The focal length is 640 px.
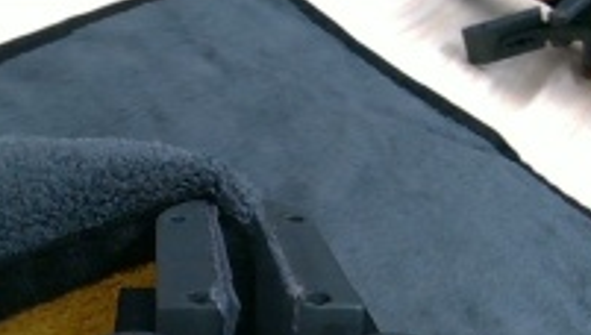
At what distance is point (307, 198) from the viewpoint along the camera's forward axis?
26.2 centimetres

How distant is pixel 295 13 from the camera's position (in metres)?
0.363

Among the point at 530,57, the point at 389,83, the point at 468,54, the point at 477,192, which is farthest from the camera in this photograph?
the point at 530,57

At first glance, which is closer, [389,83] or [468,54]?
[389,83]

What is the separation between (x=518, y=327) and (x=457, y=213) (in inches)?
2.26

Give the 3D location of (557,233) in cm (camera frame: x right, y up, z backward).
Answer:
(11.8, -3.1, -31.9)

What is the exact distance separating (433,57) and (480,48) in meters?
0.025

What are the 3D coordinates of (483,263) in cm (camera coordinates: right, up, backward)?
(7.6, -4.0, -28.1)

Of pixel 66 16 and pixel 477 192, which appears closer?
pixel 66 16

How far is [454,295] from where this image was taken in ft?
0.847

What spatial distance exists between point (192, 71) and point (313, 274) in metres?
0.216

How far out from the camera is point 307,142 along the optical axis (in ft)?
0.948

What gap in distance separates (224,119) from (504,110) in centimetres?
18.0

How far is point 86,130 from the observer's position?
0.237 m

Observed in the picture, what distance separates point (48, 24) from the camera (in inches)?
10.64

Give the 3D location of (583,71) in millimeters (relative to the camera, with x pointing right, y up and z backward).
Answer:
(184, 61, -464)

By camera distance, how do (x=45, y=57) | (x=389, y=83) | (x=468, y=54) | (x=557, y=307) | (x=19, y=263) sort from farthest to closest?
(x=468, y=54) > (x=389, y=83) > (x=557, y=307) > (x=45, y=57) > (x=19, y=263)

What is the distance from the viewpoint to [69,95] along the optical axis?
0.246 metres

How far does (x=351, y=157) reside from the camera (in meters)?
0.294

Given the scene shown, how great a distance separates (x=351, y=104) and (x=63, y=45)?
0.462ft

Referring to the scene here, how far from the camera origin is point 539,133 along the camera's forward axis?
38.0 centimetres

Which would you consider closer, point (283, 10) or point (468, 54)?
point (283, 10)

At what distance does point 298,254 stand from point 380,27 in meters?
0.322
